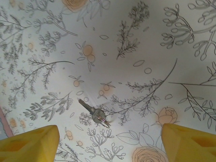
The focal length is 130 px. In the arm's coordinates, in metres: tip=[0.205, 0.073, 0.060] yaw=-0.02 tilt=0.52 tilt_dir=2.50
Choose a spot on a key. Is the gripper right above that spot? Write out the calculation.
Key: at (92, 110)
Spot straight below the gripper: (130, 108)
Offset right in the image ≈ -0.047 m
Offset up in the image ≈ -0.009 m
Image right, in the arm's axes = (cos(yaw), sin(yaw)) = (cos(-0.02), sin(-0.02)) = (1.000, -0.020)
Image up, in the arm's axes = (-sin(yaw), cos(yaw)) = (0.020, 1.000)
Move = offset right × image right + offset up × image up = -0.047 × (1.000, -0.020) + (-0.009) × (0.020, 1.000) = (-0.047, -0.008) m
Target = tip + move = (0.205, 0.073) + (-0.047, -0.008) = (0.158, 0.065) m
Length of the move = √((-0.047)² + (-0.008)²) = 0.048 m
Lined up (within 0.02 m)? 0.048 ≥ 0.02, so no
